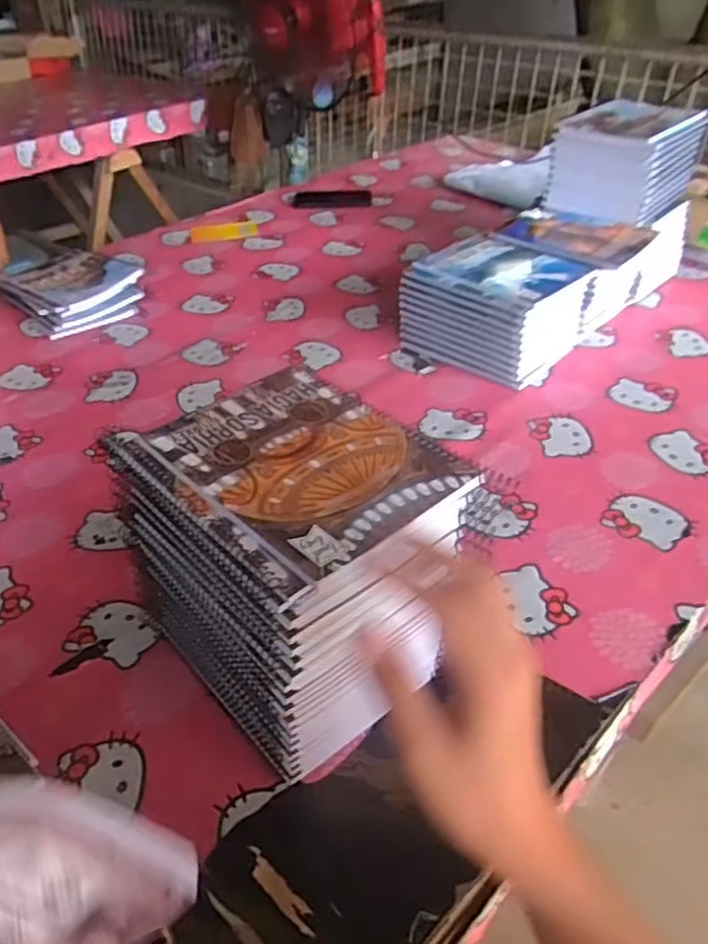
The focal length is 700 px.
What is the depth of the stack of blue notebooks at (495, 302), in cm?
96.5
